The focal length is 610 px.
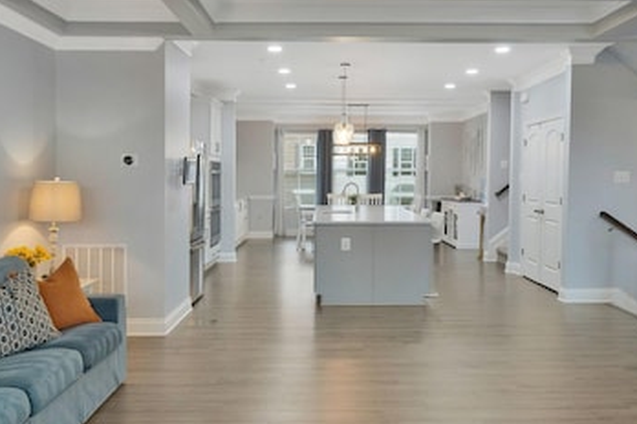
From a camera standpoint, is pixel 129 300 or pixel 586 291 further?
pixel 586 291

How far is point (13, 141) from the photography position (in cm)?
483

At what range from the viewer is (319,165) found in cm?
1363

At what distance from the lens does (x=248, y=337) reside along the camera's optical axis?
18.0 ft

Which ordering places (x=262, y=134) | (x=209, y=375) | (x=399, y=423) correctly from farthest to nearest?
(x=262, y=134)
(x=209, y=375)
(x=399, y=423)

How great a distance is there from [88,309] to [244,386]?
3.81 ft

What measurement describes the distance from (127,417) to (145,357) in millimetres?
1261

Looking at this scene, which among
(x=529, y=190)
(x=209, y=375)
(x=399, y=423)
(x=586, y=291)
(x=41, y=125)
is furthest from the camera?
(x=529, y=190)

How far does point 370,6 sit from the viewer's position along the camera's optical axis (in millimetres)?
4985

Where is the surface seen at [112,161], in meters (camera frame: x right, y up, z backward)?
(-1.88, 0.46, -5.64)

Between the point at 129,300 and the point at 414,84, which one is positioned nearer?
the point at 129,300

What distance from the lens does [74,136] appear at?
562 centimetres

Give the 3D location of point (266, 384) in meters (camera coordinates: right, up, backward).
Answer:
(-0.36, -1.20, -4.24)

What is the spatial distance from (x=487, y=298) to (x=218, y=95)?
557 cm

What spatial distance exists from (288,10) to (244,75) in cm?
364

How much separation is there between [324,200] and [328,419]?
1020cm

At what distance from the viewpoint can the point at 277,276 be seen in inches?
341

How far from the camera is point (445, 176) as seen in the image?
43.7 feet

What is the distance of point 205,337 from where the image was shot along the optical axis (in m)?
5.52

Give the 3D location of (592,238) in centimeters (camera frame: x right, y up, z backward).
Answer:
(316, -31, -689)

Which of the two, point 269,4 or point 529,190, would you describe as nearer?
point 269,4

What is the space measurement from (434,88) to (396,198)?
4435 mm

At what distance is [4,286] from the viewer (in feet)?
12.0
